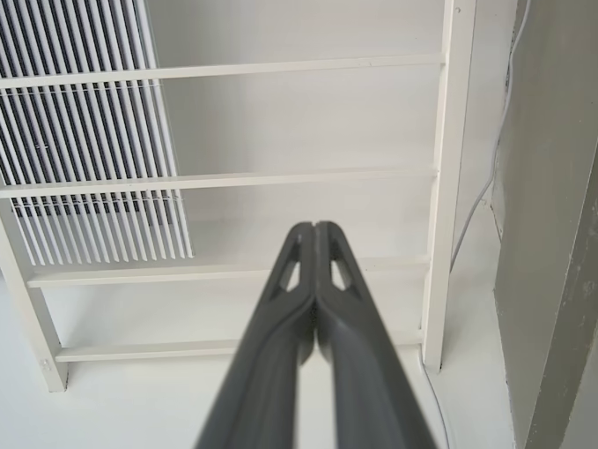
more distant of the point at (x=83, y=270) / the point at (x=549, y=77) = the point at (x=83, y=270)
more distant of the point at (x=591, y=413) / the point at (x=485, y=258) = the point at (x=485, y=258)
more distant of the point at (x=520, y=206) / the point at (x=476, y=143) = the point at (x=476, y=143)
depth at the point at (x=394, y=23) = 908 mm
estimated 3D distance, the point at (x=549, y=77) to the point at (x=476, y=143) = 294 mm
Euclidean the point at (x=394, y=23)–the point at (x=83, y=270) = 881 mm
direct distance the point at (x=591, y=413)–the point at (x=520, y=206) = 401 mm
